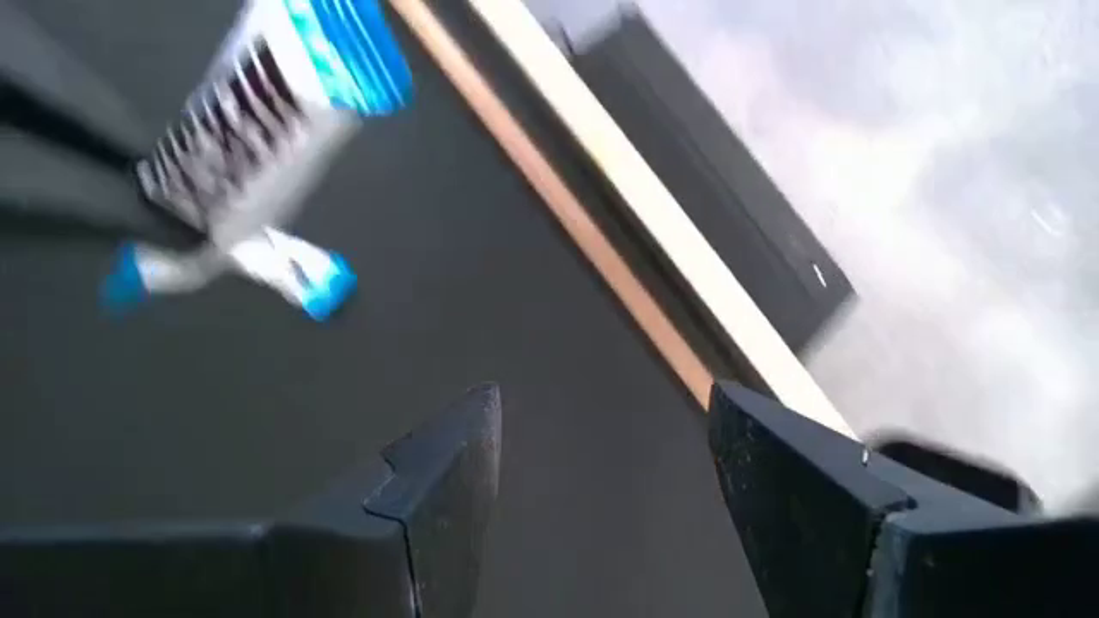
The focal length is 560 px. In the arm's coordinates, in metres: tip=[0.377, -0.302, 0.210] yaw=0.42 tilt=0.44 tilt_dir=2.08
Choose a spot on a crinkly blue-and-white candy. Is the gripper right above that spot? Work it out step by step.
Crinkly blue-and-white candy: pixel (306, 74)
Where the gripper would land: (595, 370)
Offset right in the image ≈ -0.048 m
Offset up in the image ≈ 0.053 m
Image right, in the arm's axes = (cos(yaw), sin(yaw)) = (cos(0.42), sin(0.42)) = (0.913, 0.408)
Image up, in the arm's axes = (-sin(yaw), cos(yaw)) = (-0.408, 0.913)
Move = offset right × image right + offset up × image up = -0.048 × (0.913, 0.408) + 0.053 × (-0.408, 0.913) = (-0.065, 0.029) m
Goal = tip + move = (0.377, -0.302) + (-0.065, 0.029) = (0.312, -0.273) m
Length of the move = √((-0.065)² + 0.029²) = 0.071 m
Lined up (within 0.02 m)? 0.071 ≥ 0.02, so no
